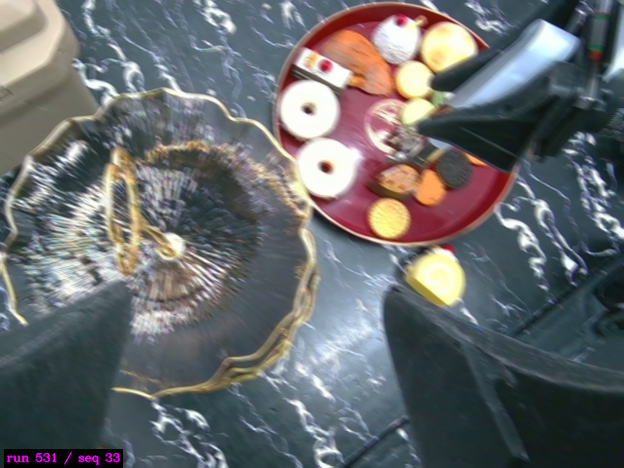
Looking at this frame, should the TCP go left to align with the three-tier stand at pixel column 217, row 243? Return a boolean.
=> true
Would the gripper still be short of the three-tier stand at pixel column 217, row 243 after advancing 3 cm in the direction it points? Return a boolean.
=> true
